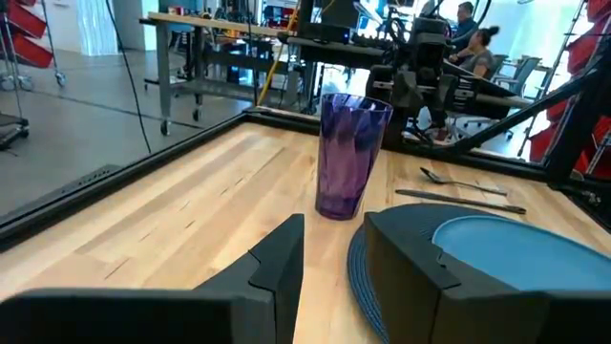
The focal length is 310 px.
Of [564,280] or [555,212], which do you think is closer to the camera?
[564,280]

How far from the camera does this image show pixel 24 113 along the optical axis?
9.631 feet

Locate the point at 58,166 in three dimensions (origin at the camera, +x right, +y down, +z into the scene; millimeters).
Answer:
(-1739, -61, 2132)

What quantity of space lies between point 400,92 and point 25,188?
7.517 feet

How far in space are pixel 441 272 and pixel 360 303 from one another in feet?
0.822

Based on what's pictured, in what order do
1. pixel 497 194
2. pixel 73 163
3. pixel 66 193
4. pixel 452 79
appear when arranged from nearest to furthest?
1. pixel 66 193
2. pixel 452 79
3. pixel 497 194
4. pixel 73 163

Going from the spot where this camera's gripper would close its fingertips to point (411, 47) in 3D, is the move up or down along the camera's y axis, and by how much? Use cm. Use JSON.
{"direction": "up", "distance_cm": 25.9}

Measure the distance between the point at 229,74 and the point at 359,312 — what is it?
11.491 ft

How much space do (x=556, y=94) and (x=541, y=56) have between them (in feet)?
12.705

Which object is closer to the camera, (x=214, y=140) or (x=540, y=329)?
(x=540, y=329)

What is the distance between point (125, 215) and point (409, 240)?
385 mm

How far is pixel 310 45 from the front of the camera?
1.000 meters

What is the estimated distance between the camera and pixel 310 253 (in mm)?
357

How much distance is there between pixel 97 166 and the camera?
7.247ft

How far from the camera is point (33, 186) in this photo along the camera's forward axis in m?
1.879

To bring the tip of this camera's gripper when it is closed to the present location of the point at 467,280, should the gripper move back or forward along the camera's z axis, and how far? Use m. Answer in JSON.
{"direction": "back", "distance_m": 0.049}

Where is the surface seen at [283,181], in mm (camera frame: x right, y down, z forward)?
(-42, 9, 516)

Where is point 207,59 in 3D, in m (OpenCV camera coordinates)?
(-1.033, -1.187, 3.164)

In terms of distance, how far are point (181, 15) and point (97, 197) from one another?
261.4cm

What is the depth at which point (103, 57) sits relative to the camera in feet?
18.237

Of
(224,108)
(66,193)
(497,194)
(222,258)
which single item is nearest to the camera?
(222,258)

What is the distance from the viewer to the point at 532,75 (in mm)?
3536

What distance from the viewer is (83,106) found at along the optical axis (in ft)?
10.987

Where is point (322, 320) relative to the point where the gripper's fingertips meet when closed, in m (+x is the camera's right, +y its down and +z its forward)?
(0.002, 0.110, 0.165)

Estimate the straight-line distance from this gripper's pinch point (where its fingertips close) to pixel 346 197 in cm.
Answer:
30.7

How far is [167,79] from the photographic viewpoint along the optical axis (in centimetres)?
298.0

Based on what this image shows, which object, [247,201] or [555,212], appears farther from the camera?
[555,212]
